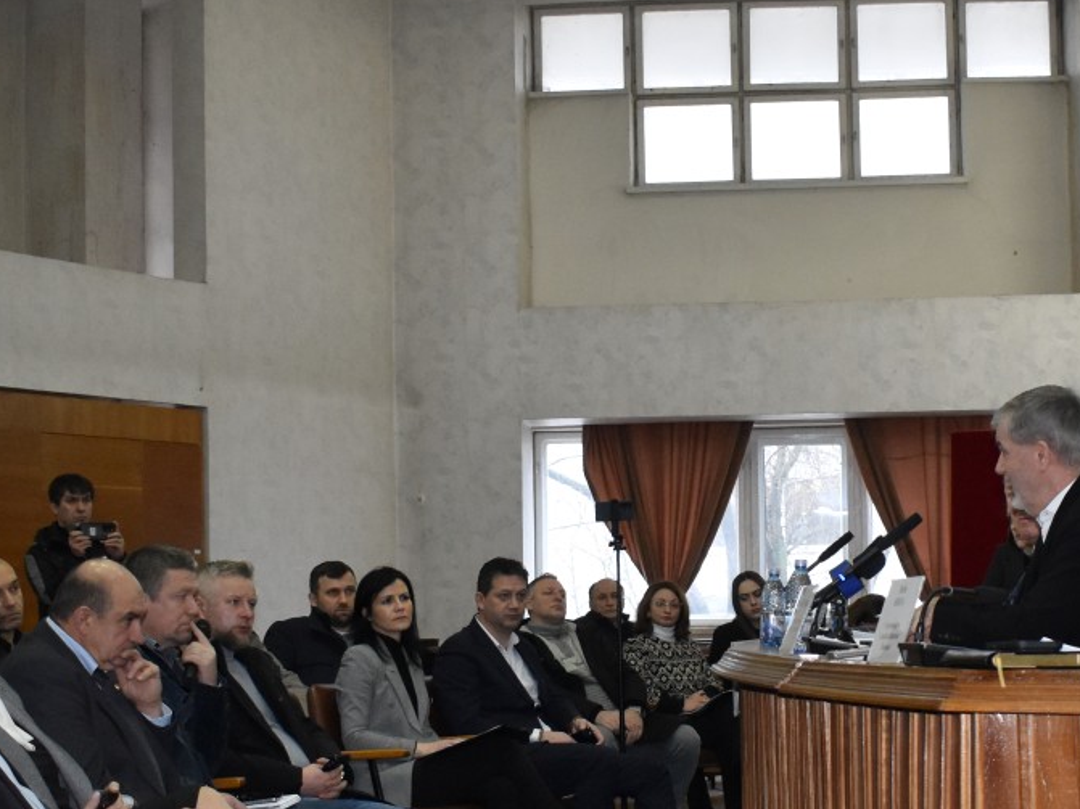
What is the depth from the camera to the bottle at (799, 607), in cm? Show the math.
Opposite edges: (803, 564), (788, 652)
Physical size across the view: about 20.2 cm
Apparent size = sqrt((803 - 788)^2 + (652 - 564)^2) = 89 px
Focal length: about 1950 px
Depth = focal length * physical size / apparent size = 1950 * 20.2 / 89 = 442.6 cm
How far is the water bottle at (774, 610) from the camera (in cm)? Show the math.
Opposite edges: (782, 581), (766, 648)
Physical size across the view: about 17.3 cm
Apparent size = sqrt((782 - 766)^2 + (648 - 581)^2) = 69 px
Depth = focal length * physical size / apparent size = 1950 * 17.3 / 69 = 488.9 cm
